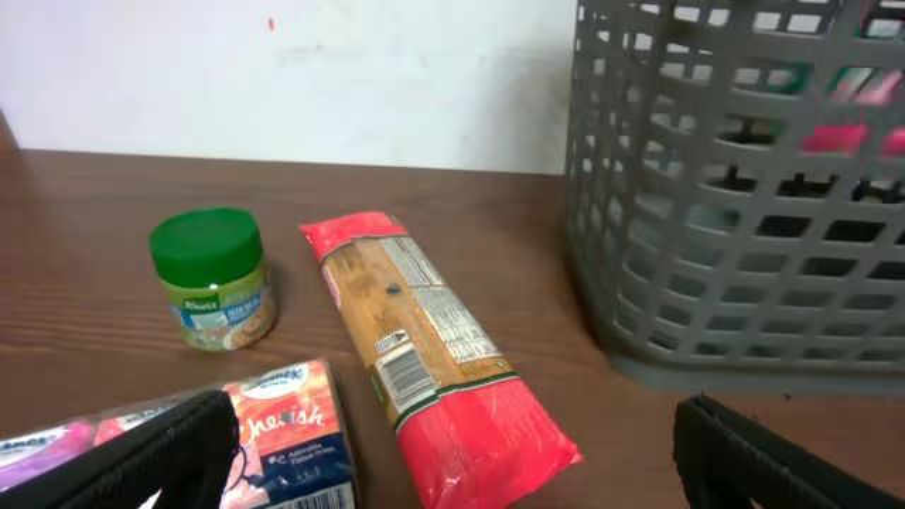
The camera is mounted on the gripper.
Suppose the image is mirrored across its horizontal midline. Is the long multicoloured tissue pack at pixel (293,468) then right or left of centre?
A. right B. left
B
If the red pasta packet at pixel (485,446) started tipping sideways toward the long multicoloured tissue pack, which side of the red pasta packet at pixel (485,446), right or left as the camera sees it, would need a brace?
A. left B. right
A
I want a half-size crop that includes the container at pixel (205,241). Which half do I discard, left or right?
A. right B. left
A
